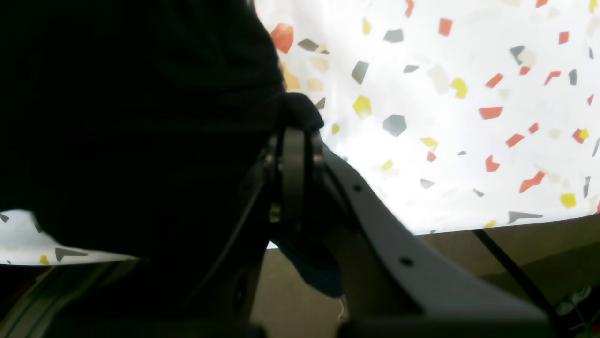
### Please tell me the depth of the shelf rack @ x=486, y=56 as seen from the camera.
I don't see the shelf rack anywhere in the frame.

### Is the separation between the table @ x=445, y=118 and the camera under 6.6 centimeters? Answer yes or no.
No

